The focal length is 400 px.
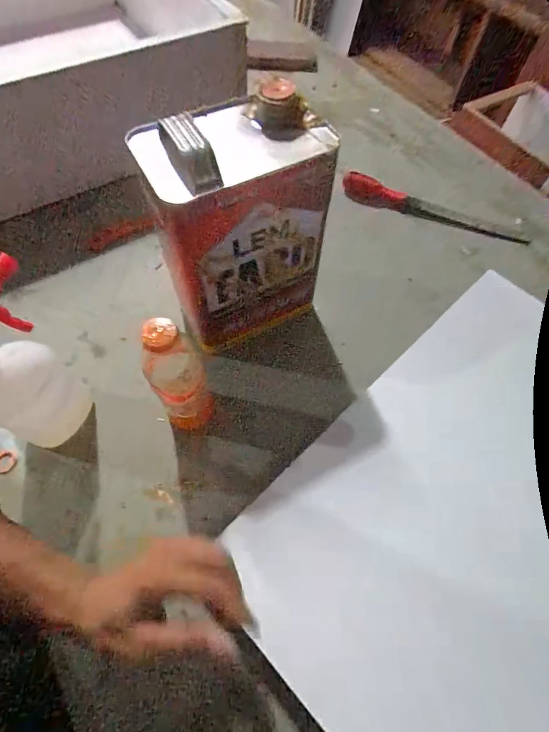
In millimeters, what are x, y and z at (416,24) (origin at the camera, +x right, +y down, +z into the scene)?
(724, -1742, 2017)

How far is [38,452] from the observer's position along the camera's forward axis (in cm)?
45.6

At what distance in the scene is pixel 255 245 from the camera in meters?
0.392

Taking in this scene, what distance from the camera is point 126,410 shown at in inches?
18.89

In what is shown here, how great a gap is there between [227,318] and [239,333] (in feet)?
0.120

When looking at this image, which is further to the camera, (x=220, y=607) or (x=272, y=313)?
(x=272, y=313)

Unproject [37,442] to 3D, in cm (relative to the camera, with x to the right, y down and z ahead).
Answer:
(-26.7, 8.6, 44.5)

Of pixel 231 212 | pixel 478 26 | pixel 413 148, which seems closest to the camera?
pixel 231 212

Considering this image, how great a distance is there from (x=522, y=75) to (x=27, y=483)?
2441mm

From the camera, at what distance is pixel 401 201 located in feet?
2.149

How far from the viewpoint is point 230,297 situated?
43.8cm

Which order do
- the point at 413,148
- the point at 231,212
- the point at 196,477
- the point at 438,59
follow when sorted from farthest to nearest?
the point at 438,59
the point at 413,148
the point at 196,477
the point at 231,212

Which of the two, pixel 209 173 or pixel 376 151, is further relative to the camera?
pixel 376 151

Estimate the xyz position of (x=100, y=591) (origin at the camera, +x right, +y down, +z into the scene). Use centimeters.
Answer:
(-13.4, 17.3, 30.4)

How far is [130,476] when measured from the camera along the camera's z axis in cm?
45.0

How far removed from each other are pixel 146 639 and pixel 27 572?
0.101m

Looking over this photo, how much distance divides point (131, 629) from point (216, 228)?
0.320 metres

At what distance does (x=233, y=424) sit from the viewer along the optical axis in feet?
1.586

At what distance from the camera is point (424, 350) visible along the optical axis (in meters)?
0.469

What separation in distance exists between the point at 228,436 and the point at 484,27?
225.6 cm

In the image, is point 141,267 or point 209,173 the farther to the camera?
point 141,267

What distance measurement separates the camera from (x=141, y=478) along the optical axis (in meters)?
0.447

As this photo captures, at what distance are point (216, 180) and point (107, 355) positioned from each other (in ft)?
0.979
